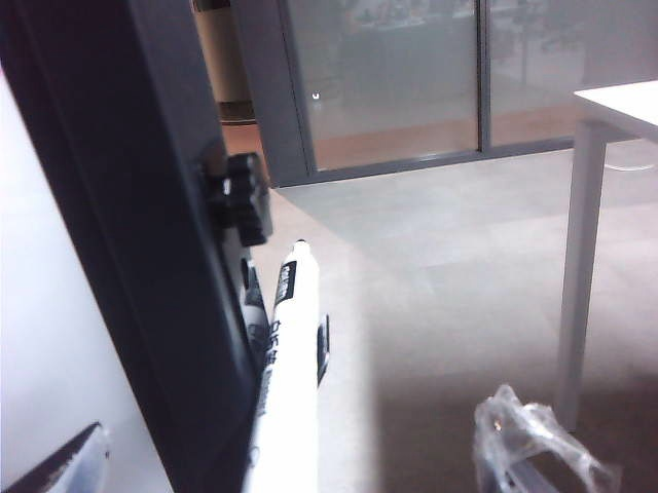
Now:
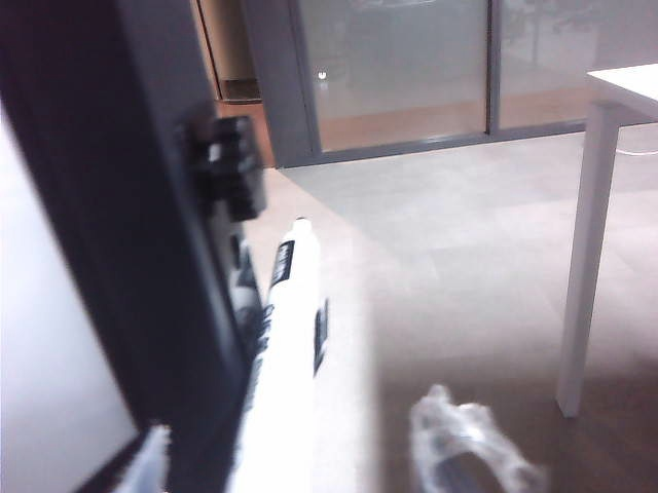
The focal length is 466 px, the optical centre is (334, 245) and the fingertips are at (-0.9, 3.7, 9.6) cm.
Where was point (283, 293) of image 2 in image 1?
[287, 310]
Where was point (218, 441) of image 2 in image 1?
[231, 444]
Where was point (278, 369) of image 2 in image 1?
[286, 380]
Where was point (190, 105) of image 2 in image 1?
[206, 144]
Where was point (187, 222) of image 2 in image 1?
[205, 247]
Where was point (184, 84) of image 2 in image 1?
[199, 125]
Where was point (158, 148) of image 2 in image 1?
[180, 184]
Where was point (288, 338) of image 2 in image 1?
[294, 352]
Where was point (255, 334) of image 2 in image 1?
[263, 348]
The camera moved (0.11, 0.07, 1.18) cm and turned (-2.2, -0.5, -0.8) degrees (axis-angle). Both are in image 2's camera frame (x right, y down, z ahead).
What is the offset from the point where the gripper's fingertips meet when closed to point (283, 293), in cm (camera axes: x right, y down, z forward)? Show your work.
Match in image 1: (287, 310)
Lens distortion: small
With the camera's turn undone = (287, 310) rotated by (2.2, 0.5, 0.8) degrees = (291, 291)
Disparity in x = 291 - 283 = 8 px, too small to triangulate
Depth by eye ≈ 14.2 cm
Right of the camera = (x - centre x) * depth / focal length = (283 - 334) * 14.2 / 466 = -1.6 cm
Down from the camera = (y - centre y) * depth / focal length = (293 - 245) * 14.2 / 466 = 1.5 cm
From the fingertips = (right, down, depth) - fingertips = (-1.6, 1.5, 14.2) - (-0.9, 3.7, 9.6) = (-0.7, -2.2, 4.6) cm
Between the fingers? no
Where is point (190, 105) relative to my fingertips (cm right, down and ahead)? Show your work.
Match in image 1: (206, 144)
Lens distortion: small
With the camera's turn undone = (206, 144) rotated by (2.2, 0.5, 0.8) degrees = (211, 124)
Disparity in x = 211 - 190 = 21 px
Pixels from centre = 211 - 334 = -123 px
Depth = (focal length * move right - pixels from centre * move ahead) / disparity = (466 * 0.11 - (-123) * 1.18) / 21 = (51.26 - (-145.14)) / 21 = 196.4 / 21 = 9.4 cm
Right of the camera = (x - centre x) * depth / focal length = (190 - 334) * 9.4 / 466 = -2.9 cm
Down from the camera = (y - centre y) * depth / focal length = (105 - 245) * 9.4 / 466 = -2.8 cm
From the fingertips = (right, down, depth) - fingertips = (-2.9, -2.8, 9.4) - (-0.9, 3.7, 9.6) = (-2.0, -6.5, -0.2) cm
Between the fingers? no
